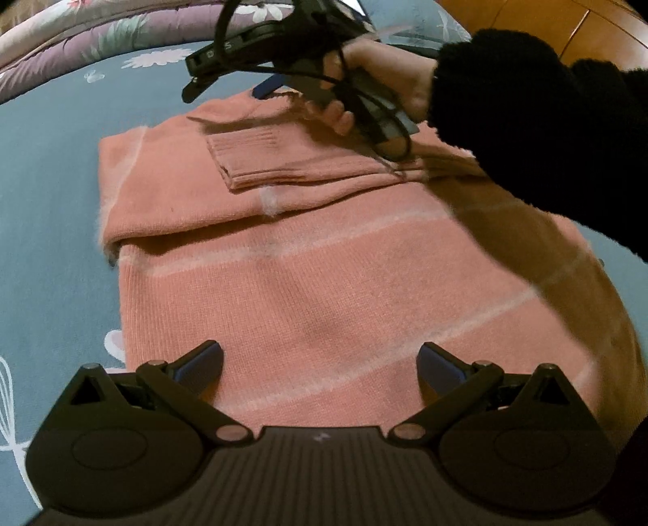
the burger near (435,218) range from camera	Not in the image.
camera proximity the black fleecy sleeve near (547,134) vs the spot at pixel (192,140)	The black fleecy sleeve near (547,134).
